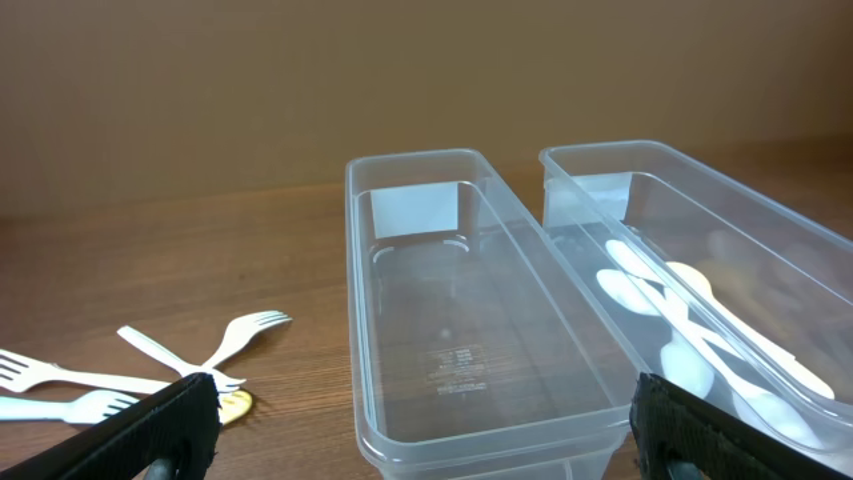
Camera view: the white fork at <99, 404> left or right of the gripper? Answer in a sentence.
Compared with the jaws, the white fork at <99, 404> is off to the left.

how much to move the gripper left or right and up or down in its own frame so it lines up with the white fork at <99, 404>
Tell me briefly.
Go 22.1 centimetres to the left and 15.4 centimetres down.

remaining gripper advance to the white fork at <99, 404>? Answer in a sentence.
Along the tool axis, the white fork at <99, 404> sits beyond the tool tip by 13.9 centimetres.

